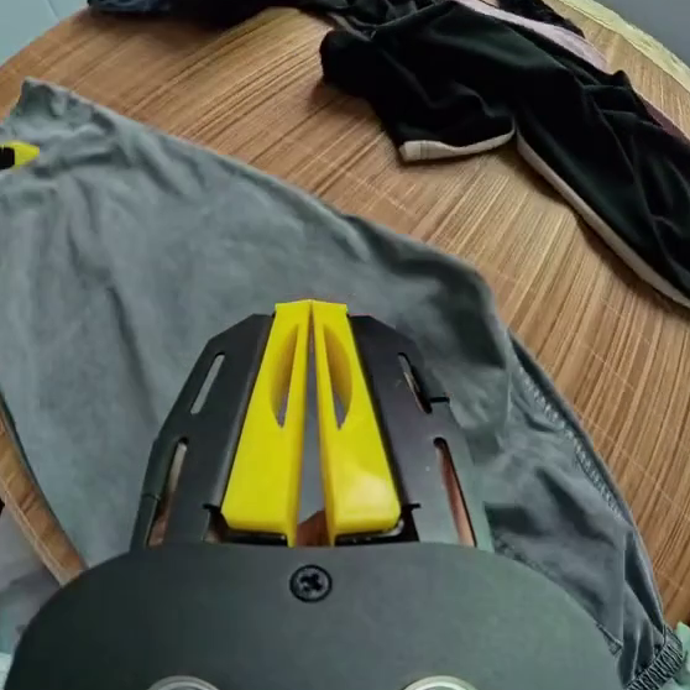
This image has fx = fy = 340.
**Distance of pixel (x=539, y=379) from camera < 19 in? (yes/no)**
Yes

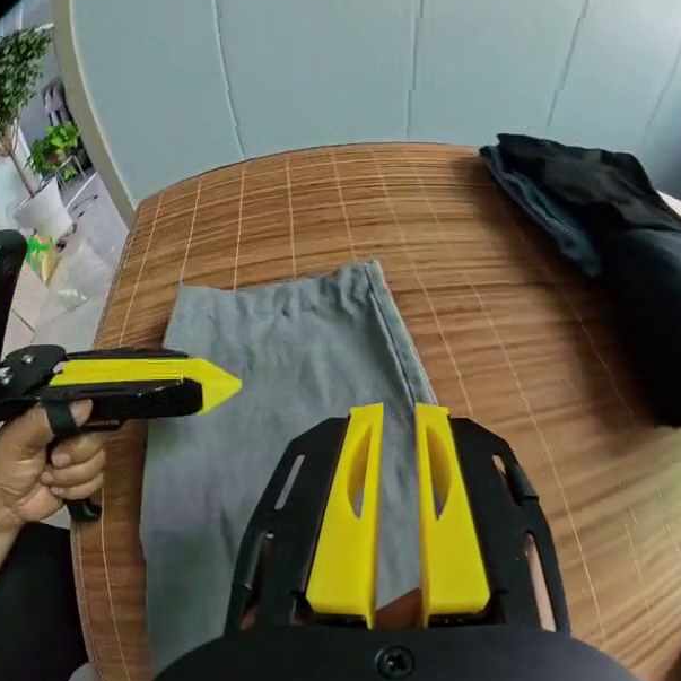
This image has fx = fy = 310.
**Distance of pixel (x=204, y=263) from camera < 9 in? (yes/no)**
No

